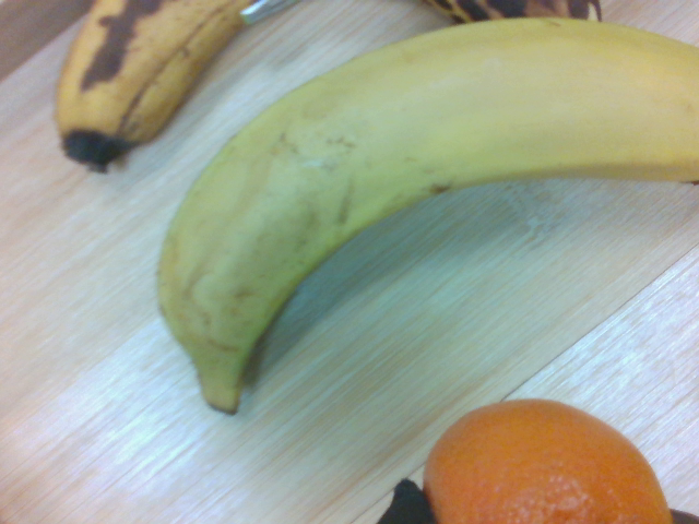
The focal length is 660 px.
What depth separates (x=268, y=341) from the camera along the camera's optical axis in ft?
0.680

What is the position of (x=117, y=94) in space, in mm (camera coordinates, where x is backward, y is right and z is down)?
(-186, -65, -47)

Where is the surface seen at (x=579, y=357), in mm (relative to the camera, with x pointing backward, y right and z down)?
(-213, 74, 30)

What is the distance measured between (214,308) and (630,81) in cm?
11.4

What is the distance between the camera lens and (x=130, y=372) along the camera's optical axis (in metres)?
0.205

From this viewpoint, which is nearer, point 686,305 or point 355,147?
point 355,147

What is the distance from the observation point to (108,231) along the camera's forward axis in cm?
20.5

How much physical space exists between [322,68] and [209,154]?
45 millimetres

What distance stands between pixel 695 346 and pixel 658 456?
1.47 inches

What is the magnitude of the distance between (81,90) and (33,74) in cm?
3.1

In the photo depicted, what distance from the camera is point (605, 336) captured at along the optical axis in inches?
8.40

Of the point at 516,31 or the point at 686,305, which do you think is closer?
the point at 516,31

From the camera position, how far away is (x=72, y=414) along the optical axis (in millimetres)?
203

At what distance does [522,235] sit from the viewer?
0.212 meters

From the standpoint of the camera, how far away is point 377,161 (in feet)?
0.508

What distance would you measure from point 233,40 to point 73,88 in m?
0.051

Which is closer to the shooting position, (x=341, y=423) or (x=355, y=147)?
(x=355, y=147)

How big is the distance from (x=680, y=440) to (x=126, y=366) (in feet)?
0.581

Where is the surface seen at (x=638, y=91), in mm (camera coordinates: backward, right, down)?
(-154, 67, -40)

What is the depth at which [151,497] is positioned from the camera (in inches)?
8.05

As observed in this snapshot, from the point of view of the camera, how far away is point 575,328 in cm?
21.3
